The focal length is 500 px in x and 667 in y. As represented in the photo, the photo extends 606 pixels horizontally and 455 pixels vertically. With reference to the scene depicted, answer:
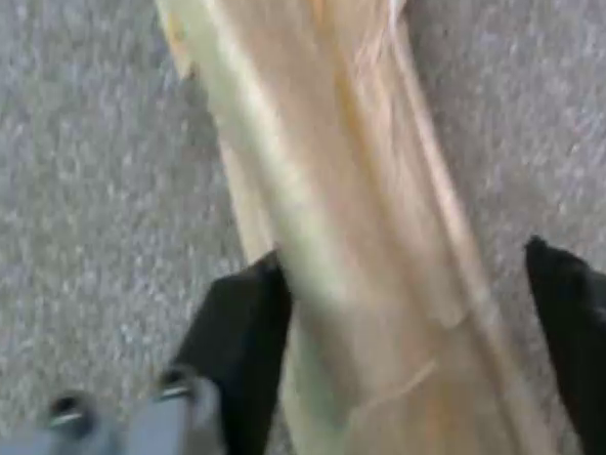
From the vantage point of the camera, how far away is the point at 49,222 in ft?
0.529

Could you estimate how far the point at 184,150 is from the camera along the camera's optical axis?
6.20 inches

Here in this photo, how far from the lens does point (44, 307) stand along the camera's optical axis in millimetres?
160

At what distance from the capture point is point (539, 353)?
0.433 ft

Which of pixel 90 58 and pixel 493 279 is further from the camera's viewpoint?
pixel 90 58

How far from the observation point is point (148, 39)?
0.161 meters

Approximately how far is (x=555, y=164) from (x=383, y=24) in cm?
6.0

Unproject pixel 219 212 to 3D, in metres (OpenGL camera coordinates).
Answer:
(-0.024, 0.003, -0.155)

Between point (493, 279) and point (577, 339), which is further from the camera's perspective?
point (493, 279)

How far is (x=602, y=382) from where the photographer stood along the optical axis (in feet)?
0.283

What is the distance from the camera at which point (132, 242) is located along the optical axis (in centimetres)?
15.8

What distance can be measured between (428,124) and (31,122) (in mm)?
118

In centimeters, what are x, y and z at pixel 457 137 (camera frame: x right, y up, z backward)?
(4.6, 2.0, -14.6)

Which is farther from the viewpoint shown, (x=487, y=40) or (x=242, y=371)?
(x=487, y=40)

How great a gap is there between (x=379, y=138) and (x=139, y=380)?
88 mm

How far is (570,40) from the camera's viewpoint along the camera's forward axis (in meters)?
0.144

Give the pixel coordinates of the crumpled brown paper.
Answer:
[377, 337]

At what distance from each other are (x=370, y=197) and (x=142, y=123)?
0.243 ft
